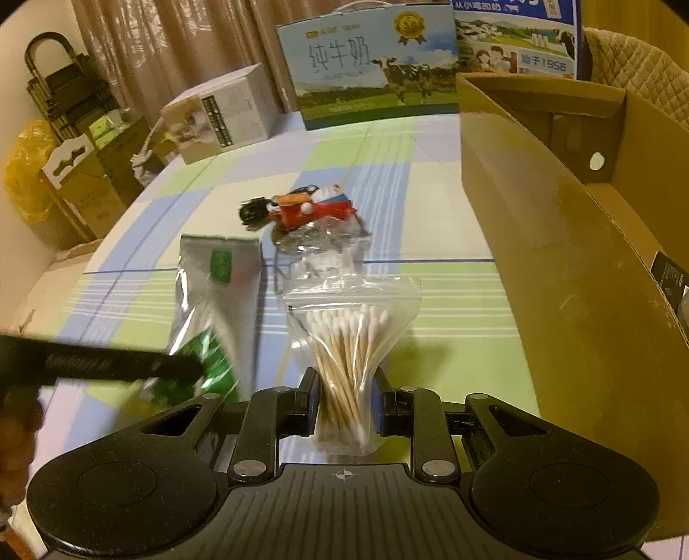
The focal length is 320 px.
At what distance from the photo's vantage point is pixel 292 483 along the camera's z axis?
0.054 m

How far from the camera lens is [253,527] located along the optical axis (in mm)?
41

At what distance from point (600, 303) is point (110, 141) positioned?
135.0 centimetres

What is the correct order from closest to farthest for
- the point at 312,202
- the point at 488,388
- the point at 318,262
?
the point at 488,388, the point at 318,262, the point at 312,202

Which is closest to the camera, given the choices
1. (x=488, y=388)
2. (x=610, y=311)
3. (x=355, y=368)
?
(x=610, y=311)

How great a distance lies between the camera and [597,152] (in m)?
0.251

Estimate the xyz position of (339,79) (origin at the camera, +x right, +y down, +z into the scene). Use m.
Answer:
(-0.006, -0.345, 0.423)

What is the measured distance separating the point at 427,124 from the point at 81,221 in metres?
1.378

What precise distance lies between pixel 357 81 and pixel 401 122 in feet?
0.322

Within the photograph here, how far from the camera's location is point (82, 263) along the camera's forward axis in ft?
3.275

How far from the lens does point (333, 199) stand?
27.4 centimetres

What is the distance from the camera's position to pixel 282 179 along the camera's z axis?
15.80 inches

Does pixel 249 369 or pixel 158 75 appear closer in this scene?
pixel 249 369

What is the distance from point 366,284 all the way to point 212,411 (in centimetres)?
9.8

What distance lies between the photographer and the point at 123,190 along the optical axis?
3.072 feet

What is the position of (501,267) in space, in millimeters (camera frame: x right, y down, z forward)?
(121, -24, 226)

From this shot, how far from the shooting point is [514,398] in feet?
0.566

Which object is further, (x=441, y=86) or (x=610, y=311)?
(x=441, y=86)

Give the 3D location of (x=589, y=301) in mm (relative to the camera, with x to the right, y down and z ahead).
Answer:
(96, 1, 99)

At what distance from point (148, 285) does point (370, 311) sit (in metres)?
0.299

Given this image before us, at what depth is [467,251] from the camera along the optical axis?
0.258m

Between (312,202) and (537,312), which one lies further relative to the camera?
(312,202)

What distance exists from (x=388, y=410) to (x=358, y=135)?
0.455m
